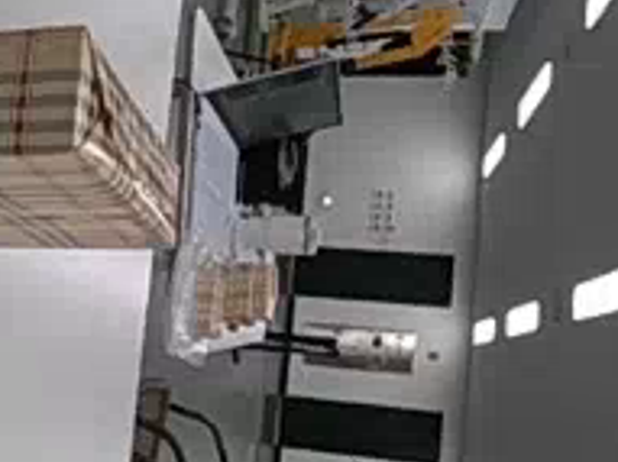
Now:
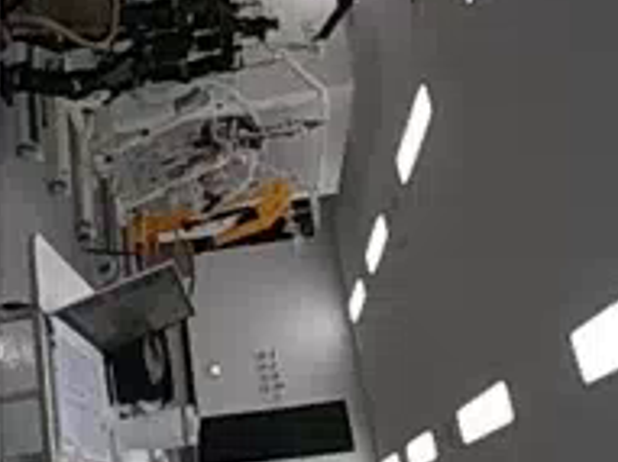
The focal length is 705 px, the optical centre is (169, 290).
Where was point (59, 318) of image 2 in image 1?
[208, 100]
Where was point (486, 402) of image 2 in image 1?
[611, 282]
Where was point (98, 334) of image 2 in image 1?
[239, 126]
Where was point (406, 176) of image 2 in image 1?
[593, 19]
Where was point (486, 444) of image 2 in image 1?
[597, 324]
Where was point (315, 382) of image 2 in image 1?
[427, 232]
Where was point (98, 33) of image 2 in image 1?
out of view
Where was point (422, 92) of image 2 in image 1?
out of view
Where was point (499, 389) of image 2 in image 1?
out of view
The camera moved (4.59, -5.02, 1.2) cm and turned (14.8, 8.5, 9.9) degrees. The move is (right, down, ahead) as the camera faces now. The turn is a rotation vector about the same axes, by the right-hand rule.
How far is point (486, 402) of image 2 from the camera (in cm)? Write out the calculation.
Same point in image 1: (611, 282)
Lens distortion: small
With the camera's turn undone = (611, 282) rotated by (-14.8, -8.5, -9.9) degrees = (491, 397)
Parallax in x = 491 - 486 = 5 px, too small to triangulate
Depth by eye ≈ 517.9 cm
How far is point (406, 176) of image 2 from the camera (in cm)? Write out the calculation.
Same point in image 1: (593, 19)
Lens distortion: small
With the camera's turn undone = (593, 19) rotated by (-14.8, -8.5, -9.9) degrees = (408, 173)
Parallax in y = 173 - 176 = -3 px, too small to triangulate
Depth by eye ≈ 650.7 cm
